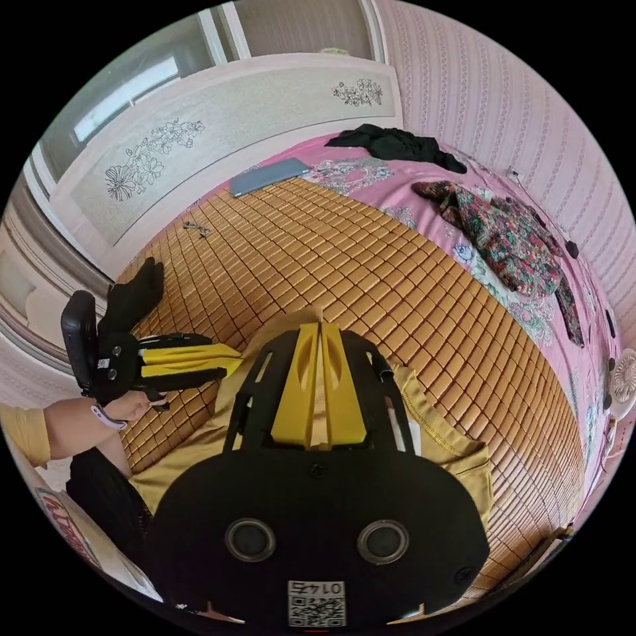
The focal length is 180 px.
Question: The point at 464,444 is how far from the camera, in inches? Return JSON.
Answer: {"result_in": 6.4}

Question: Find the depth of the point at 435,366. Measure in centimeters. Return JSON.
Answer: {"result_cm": 20.9}

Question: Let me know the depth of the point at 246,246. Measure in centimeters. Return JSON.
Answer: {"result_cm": 33.6}

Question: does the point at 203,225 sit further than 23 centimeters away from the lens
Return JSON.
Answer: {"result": true}

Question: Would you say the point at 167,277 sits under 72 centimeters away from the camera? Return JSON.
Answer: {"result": true}

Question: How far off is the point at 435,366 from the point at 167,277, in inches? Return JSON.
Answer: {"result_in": 21.7}

